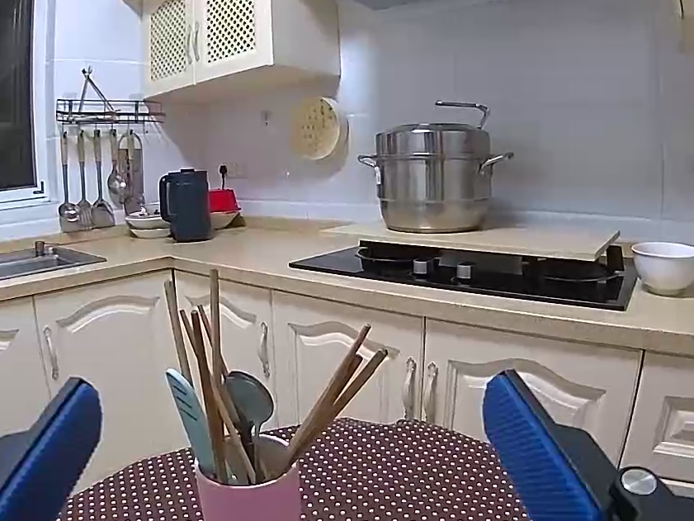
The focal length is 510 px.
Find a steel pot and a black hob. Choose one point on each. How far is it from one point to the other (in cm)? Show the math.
Steel pot: at (433, 168), depth ≈ 110.5 cm
Black hob: at (602, 284), depth ≈ 88.1 cm
Offset across the image ≈ 39.2 cm
Depth offset = 110.5 - 88.1 = 22.4 cm
Straight-line distance = sqrt(offset across the image^2 + depth offset^2) = sqrt(39.2^2 + 22.4^2) = 45.1 cm
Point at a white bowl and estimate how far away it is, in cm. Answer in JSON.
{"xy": [667, 266], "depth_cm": 73.7}
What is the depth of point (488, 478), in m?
0.47
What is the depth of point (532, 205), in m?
1.29
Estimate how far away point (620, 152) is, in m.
1.09
